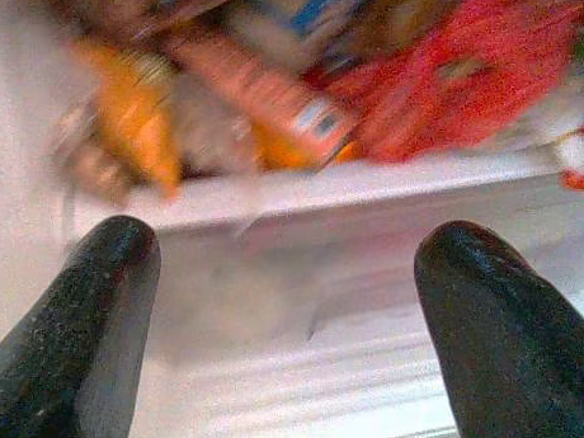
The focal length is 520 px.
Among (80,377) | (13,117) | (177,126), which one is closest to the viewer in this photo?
(80,377)

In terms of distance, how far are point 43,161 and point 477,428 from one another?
0.269 meters

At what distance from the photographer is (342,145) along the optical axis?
36.7 centimetres

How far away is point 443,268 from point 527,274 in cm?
1.7

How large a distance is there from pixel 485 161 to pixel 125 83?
0.817ft

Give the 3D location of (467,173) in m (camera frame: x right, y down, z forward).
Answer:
(0.121, -0.032, 0.366)

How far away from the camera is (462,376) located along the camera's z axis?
0.290 feet

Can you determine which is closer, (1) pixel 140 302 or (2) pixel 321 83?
(1) pixel 140 302

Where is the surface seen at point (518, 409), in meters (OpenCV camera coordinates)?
(0.030, 0.025, 0.070)

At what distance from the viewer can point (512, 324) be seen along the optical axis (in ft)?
0.240

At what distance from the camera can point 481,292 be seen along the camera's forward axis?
82 mm

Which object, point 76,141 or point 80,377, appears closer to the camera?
point 80,377

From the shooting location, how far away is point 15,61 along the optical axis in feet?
0.810

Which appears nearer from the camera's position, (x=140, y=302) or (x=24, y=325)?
(x=24, y=325)

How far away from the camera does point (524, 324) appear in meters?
0.072

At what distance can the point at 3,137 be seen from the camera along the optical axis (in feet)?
0.787

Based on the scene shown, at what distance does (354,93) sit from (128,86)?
0.505 ft

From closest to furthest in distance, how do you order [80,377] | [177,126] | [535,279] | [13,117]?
1. [80,377]
2. [535,279]
3. [13,117]
4. [177,126]

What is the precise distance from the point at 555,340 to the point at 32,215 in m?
0.269

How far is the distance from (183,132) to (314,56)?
0.102 m

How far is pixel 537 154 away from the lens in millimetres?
372

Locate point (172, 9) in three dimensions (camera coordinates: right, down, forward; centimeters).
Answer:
(-7.1, -12.5, 30.6)

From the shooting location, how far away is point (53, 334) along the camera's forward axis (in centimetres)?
6.3
